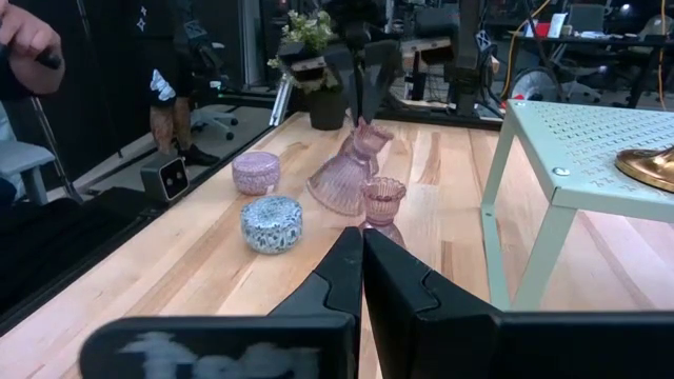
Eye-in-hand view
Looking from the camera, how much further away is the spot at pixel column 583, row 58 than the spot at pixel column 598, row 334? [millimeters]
3510
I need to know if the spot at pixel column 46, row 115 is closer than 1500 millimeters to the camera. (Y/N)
N
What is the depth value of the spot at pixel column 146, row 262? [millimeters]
332
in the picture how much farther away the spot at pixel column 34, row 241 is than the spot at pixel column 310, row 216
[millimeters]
227
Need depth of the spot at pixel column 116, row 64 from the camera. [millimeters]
2632
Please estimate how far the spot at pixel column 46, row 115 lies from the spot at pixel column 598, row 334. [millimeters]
2753
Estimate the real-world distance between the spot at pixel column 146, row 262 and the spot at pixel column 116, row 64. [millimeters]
2943
